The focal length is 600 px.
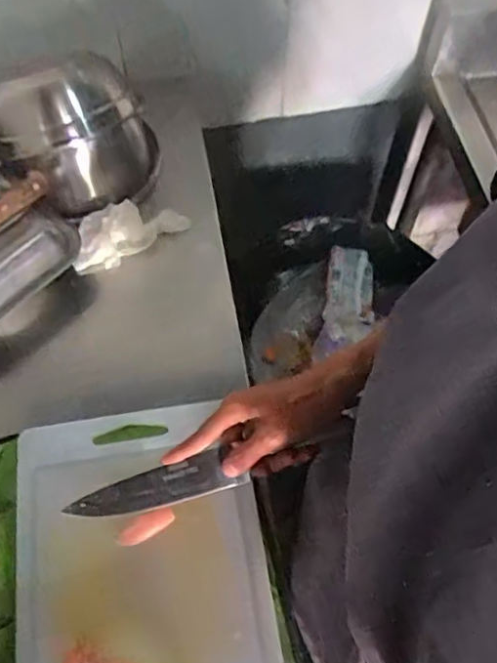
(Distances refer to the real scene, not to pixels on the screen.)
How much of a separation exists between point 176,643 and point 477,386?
38.4cm

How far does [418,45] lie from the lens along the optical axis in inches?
40.14

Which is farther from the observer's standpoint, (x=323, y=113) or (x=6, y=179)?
(x=323, y=113)

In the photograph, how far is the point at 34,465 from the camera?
0.612 meters

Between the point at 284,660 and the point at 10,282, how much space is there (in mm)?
493

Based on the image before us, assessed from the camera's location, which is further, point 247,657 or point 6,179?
point 6,179

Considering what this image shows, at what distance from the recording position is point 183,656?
20.49 inches

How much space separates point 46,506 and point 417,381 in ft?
1.355

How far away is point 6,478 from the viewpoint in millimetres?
611

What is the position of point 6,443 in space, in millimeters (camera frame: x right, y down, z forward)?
(-260, 121, 629)

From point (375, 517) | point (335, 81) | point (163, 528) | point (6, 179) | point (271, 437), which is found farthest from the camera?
point (335, 81)

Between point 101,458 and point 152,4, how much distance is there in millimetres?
695

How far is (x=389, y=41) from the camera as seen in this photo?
99.7 cm

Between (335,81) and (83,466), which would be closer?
(83,466)

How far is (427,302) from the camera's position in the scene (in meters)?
0.393

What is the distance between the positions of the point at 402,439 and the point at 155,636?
33.0 cm

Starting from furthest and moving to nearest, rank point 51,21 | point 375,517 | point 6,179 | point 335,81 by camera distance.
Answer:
point 335,81, point 51,21, point 6,179, point 375,517

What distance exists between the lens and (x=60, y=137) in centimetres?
71.5

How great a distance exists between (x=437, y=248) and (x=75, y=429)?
115.0cm

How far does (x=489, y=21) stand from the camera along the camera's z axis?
0.964 metres

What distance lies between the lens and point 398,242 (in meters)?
1.191

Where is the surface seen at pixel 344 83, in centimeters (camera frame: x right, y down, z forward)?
(16.0, -41.2, 105.3)

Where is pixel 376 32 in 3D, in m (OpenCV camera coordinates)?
(0.196, -0.457, 0.977)
